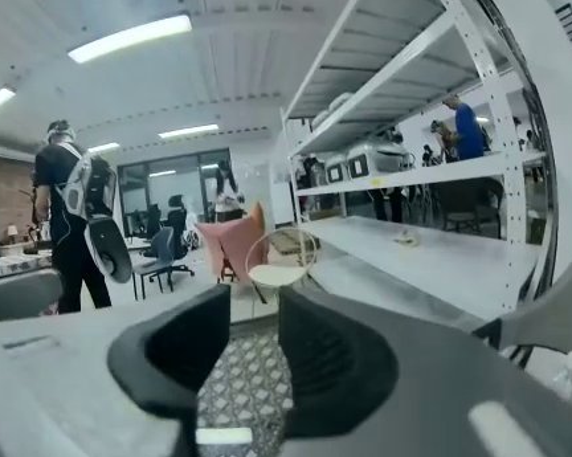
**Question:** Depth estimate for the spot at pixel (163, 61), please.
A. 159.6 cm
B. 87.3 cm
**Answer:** A

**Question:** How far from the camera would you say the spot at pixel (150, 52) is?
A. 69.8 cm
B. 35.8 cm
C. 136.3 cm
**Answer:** C

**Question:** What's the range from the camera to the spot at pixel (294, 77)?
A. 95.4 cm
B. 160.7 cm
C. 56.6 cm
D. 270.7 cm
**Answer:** D

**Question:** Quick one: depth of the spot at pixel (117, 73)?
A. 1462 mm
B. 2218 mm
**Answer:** A

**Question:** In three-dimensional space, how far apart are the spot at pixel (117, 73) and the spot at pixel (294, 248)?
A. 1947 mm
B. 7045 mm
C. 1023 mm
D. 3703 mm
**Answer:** D

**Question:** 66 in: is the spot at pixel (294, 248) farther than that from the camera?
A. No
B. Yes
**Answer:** B

